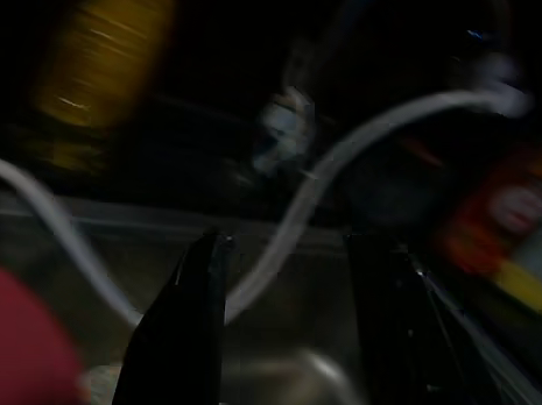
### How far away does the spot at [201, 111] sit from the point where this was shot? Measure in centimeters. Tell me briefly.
Along the camera's viewing axis, the spot at [201, 111] is 49.4 centimeters out.

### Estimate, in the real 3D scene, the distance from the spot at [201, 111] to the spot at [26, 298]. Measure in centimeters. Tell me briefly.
The estimated distance from the spot at [26, 298] to the spot at [201, 111] is 30.4 centimeters.

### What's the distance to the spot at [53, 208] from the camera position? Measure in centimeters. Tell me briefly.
The spot at [53, 208] sits 33.8 centimeters from the camera.

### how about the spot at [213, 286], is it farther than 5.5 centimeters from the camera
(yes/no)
yes

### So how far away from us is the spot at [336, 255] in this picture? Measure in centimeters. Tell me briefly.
The spot at [336, 255] has a depth from the camera of 57.8 centimeters.

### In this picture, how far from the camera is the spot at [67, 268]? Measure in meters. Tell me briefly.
Relative to the camera, the spot at [67, 268] sits at a depth of 0.347 meters.

